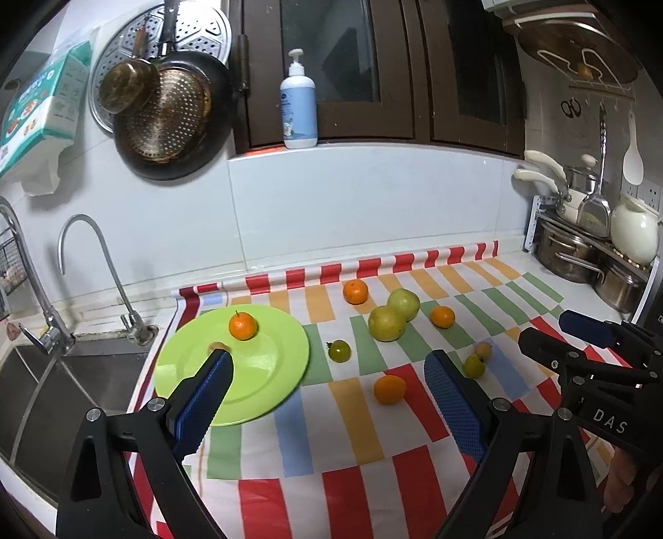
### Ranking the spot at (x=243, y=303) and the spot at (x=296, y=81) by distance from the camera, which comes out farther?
the spot at (x=243, y=303)

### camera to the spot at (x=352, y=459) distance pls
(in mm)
about 199 millimeters

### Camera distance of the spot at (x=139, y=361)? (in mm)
about 334 millimeters

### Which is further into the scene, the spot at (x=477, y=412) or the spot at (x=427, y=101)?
the spot at (x=427, y=101)

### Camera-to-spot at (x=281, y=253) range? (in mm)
about 462 millimeters

